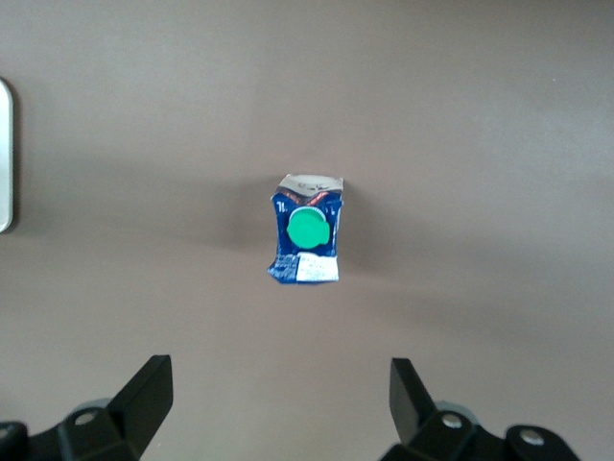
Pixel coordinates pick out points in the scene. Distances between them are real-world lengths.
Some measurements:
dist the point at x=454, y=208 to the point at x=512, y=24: 23 cm.
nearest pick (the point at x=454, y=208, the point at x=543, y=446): The point at x=543, y=446.
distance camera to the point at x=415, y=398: 12 cm.
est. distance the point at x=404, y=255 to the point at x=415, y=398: 40 cm.
